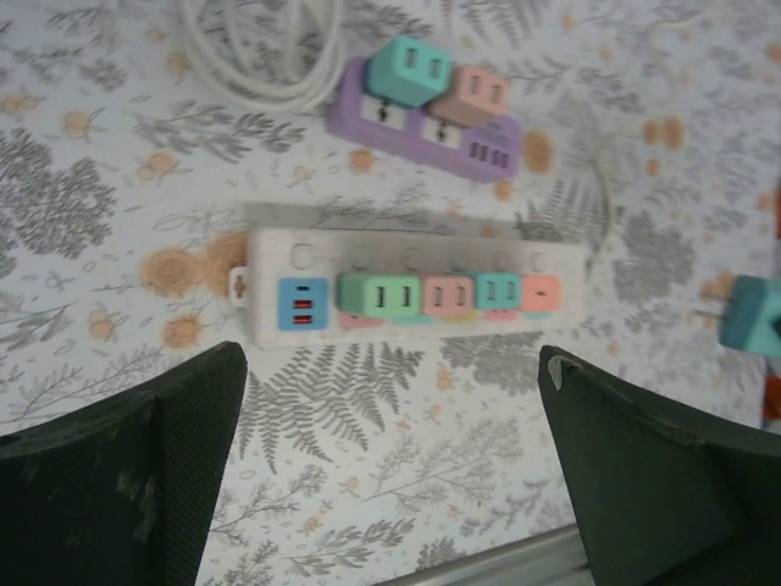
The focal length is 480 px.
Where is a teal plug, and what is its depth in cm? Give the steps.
Location: (753, 314)
Endpoints: (749, 276), (749, 352)
Apparent size = 352 - 276 = 76 px
True size ≈ 4.4 cm
Depth = focal length * true size / apparent size = 480 * 4.4 / 76 = 27.8 cm
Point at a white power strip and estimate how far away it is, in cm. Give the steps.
Location: (403, 250)
Endpoints: (405, 337), (409, 232)
Apparent size = sqrt((409 - 405)^2 + (337 - 232)^2) = 105 px
True size ≈ 7.6 cm
Depth = focal length * true size / apparent size = 480 * 7.6 / 105 = 34.7 cm
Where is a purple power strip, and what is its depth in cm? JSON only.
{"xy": [415, 134], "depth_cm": 34.5}
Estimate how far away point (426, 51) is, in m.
0.293
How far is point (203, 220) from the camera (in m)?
0.309
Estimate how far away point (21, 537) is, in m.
0.063
